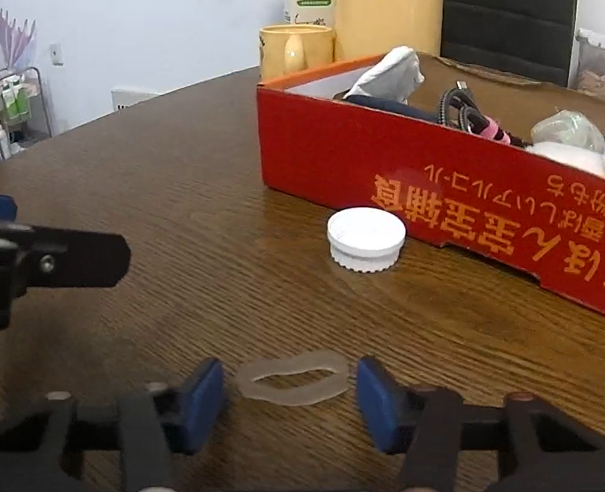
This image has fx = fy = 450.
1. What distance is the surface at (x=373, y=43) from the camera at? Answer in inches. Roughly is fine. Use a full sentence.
Relative to the camera, the surface at (x=373, y=43) sits at a depth of 19 inches.
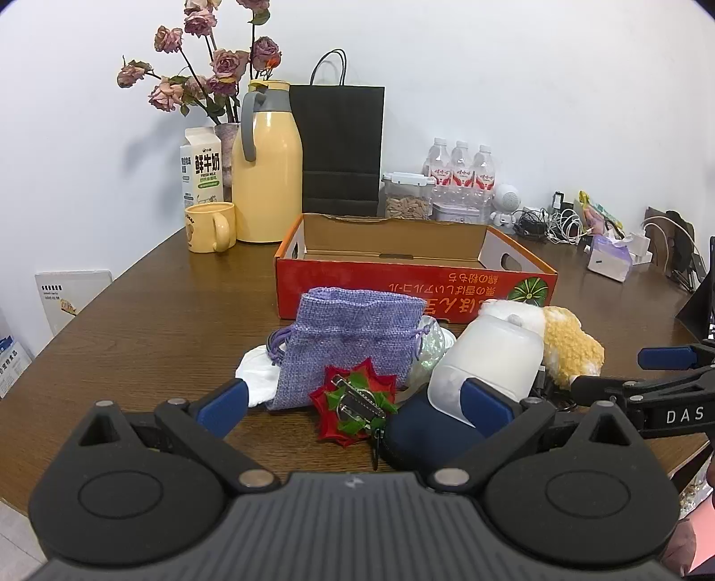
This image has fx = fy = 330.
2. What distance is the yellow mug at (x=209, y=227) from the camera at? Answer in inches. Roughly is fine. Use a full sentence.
Relative to the camera, the yellow mug at (x=209, y=227) sits at a depth of 21 inches.
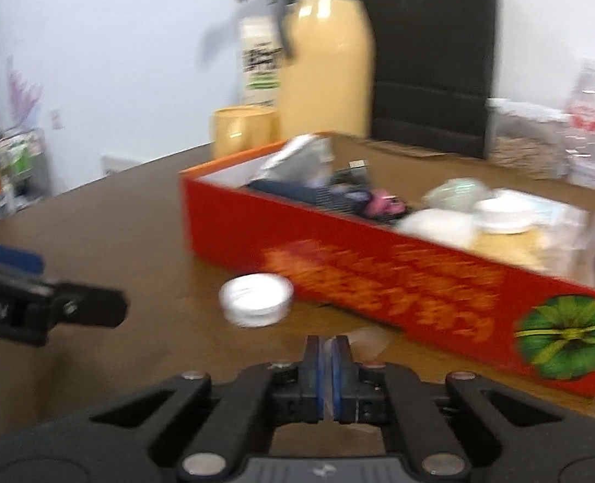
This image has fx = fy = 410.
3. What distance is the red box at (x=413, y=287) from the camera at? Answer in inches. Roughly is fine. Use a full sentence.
Relative to the camera, the red box at (x=413, y=287) sits at a depth of 9 inches.
